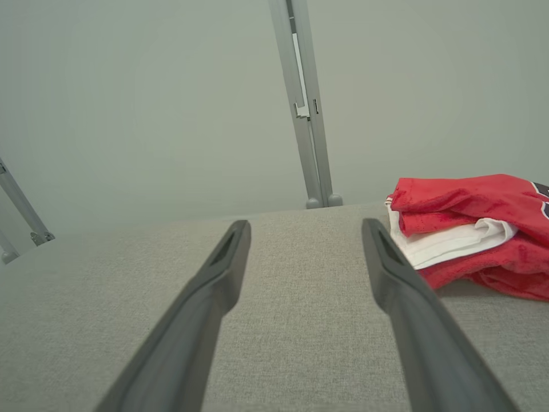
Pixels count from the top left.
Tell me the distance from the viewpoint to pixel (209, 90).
625 millimeters
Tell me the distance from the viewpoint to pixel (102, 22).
600 millimeters
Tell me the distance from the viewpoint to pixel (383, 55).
507 millimeters
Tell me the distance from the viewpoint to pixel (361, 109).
564 millimeters
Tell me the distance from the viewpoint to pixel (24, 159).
818 millimeters
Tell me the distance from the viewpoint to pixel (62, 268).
470 millimeters
